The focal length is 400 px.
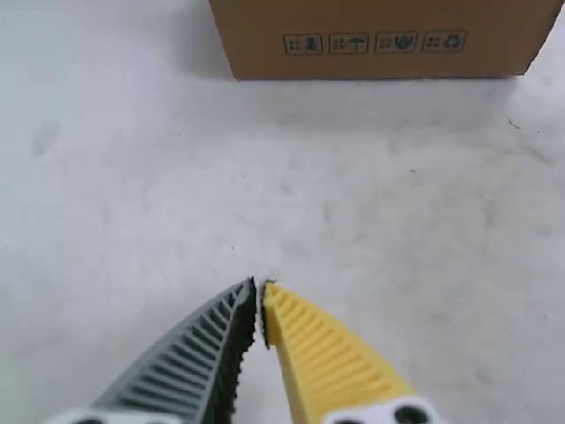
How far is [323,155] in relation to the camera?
0.212 metres

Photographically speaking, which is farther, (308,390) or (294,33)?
(294,33)

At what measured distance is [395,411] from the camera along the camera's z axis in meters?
0.074

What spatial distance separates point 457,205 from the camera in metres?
0.189

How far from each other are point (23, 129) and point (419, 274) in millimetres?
236

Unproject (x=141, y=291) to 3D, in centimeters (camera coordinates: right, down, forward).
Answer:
(-6.6, 3.6, 18.6)

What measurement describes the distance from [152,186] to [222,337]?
0.133 metres

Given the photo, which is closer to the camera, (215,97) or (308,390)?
(308,390)

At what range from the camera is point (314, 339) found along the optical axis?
10.4 centimetres

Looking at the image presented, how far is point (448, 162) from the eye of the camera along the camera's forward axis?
20.1 centimetres

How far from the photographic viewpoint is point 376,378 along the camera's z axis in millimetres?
89

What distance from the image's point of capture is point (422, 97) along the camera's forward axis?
22.3cm

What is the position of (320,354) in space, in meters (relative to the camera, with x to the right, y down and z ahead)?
(0.009, 0.035, 0.099)

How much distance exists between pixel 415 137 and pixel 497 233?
0.211 ft

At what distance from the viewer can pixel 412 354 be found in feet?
0.508

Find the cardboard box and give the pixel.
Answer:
(380, 40)

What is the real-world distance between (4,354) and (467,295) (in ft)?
0.655
